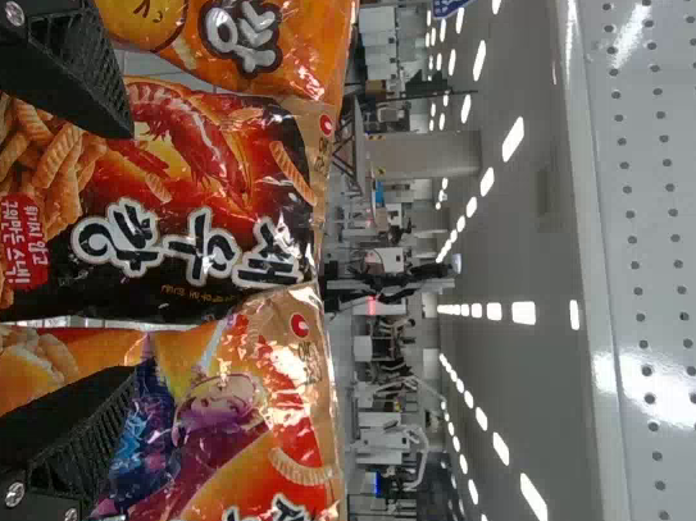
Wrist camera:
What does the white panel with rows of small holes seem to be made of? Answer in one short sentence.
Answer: It seems to be made of painted metal.
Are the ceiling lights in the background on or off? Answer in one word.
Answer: On
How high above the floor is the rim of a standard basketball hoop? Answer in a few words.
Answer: 10 feet (about 3.05 metres)
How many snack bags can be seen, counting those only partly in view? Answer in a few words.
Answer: Three snack bags
Compute the norm of the vector from point <196, 379> to the black bag located at <190, 222>. [millimeters] Don't use digits.
Answer: ninety millimetres
